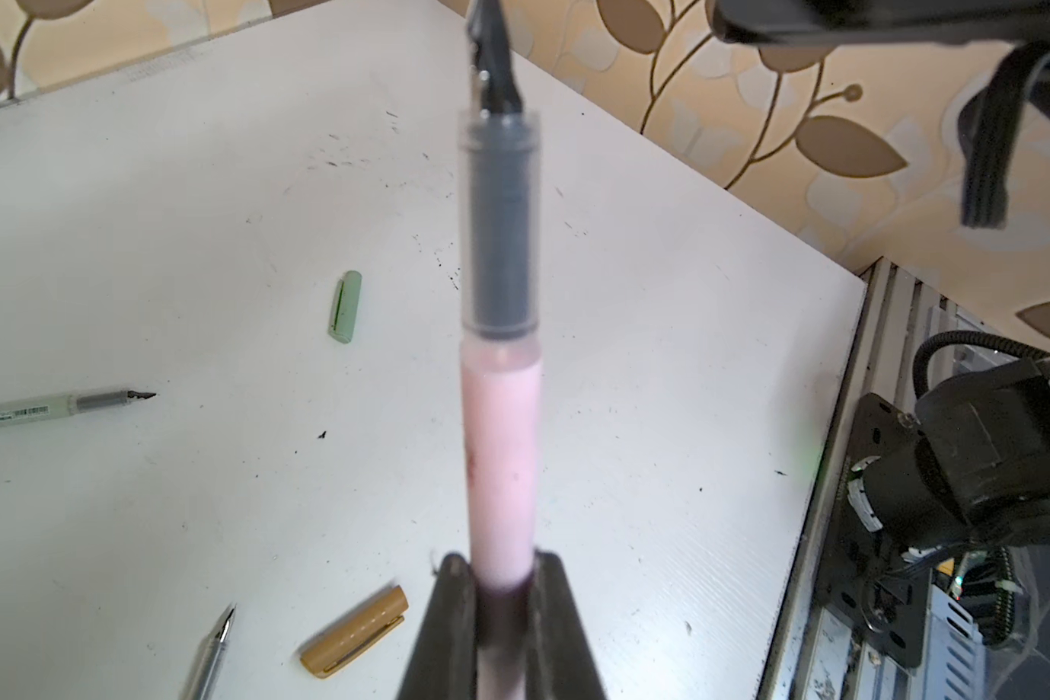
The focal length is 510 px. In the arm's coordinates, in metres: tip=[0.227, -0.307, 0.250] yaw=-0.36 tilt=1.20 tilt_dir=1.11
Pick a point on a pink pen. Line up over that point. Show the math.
Pink pen: pixel (490, 222)
Spot straight below the gripper: (502, 580)
Offset right in the image ≈ -0.015 m
Offset up in the image ≈ 0.026 m
Image right, in the arm's axes = (cos(yaw), sin(yaw)) = (cos(-0.36), sin(-0.36)) = (0.936, -0.352)
Image up, in the arm's axes = (-sin(yaw), cos(yaw)) = (0.352, 0.936)
Move = offset right · image right + offset up · image up = -0.015 · (0.936, -0.352) + 0.026 · (0.352, 0.936) = (-0.005, 0.030) m
New position = tip + move = (0.227, -0.307) + (-0.005, 0.030) = (0.222, -0.277) m
Distance to move = √((-0.005)² + 0.030²) = 0.030 m
Already lined up (within 0.02 m)? 0.030 ≥ 0.02, so no
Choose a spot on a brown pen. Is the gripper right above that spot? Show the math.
Brown pen: pixel (201, 688)
Spot straight below the gripper: (502, 580)
Offset right in the image ≈ -0.097 m
Offset up in the image ≈ 0.003 m
Image right, in the arm's axes = (cos(yaw), sin(yaw)) = (cos(-0.36), sin(-0.36)) = (0.936, -0.352)
Image up, in the arm's axes = (-sin(yaw), cos(yaw)) = (0.352, 0.936)
Move = offset right · image right + offset up · image up = -0.097 · (0.936, -0.352) + 0.003 · (0.352, 0.936) = (-0.090, 0.037) m
New position = tip + move = (0.227, -0.307) + (-0.090, 0.037) = (0.137, -0.270) m
Distance to move = √((-0.090)² + 0.037²) = 0.097 m
Lined up (within 0.02 m)? 0.097 ≥ 0.02, so no
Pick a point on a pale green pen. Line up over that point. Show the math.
Pale green pen: pixel (54, 406)
Spot straight below the gripper: (502, 580)
Offset right in the image ≈ -0.221 m
Offset up in the image ≈ 0.128 m
Image right, in the arm's axes = (cos(yaw), sin(yaw)) = (cos(-0.36), sin(-0.36)) = (0.936, -0.352)
Image up, in the arm's axes = (-sin(yaw), cos(yaw)) = (0.352, 0.936)
Move = offset right · image right + offset up · image up = -0.221 · (0.936, -0.352) + 0.128 · (0.352, 0.936) = (-0.162, 0.198) m
New position = tip + move = (0.227, -0.307) + (-0.162, 0.198) = (0.065, -0.109) m
Distance to move = √((-0.162)² + 0.198²) = 0.256 m
Already lined up (within 0.02 m)? 0.256 ≥ 0.02, so no
